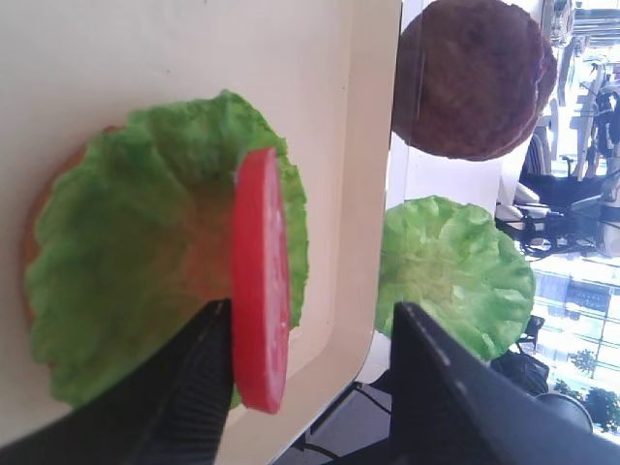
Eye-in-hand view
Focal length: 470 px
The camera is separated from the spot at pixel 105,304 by 0.133 meters.
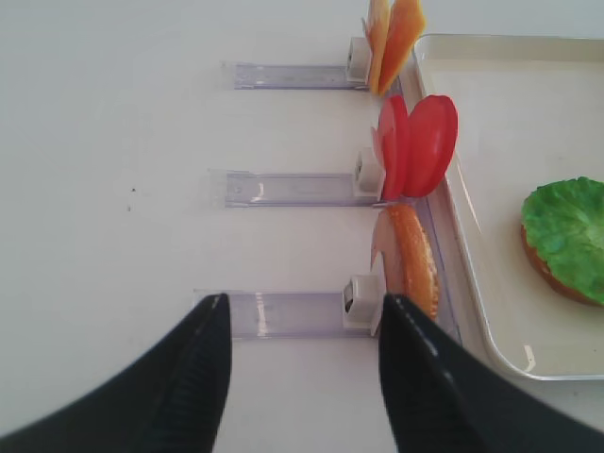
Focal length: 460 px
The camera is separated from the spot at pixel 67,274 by 0.339 meters.
